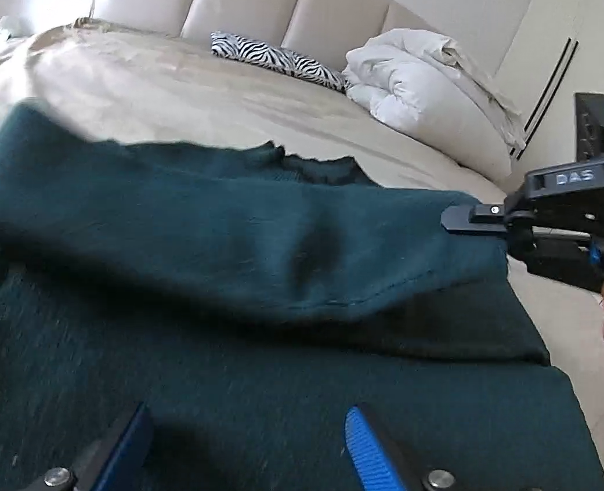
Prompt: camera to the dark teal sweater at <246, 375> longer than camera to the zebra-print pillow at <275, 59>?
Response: No

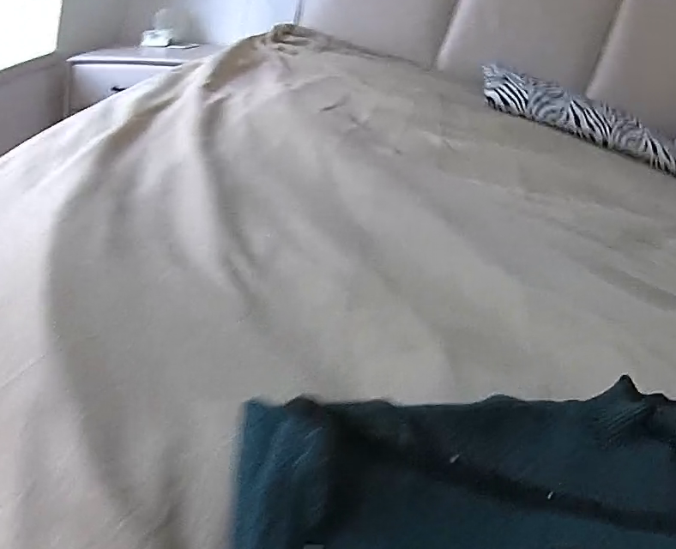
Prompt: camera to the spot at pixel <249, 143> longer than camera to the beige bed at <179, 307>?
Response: Yes

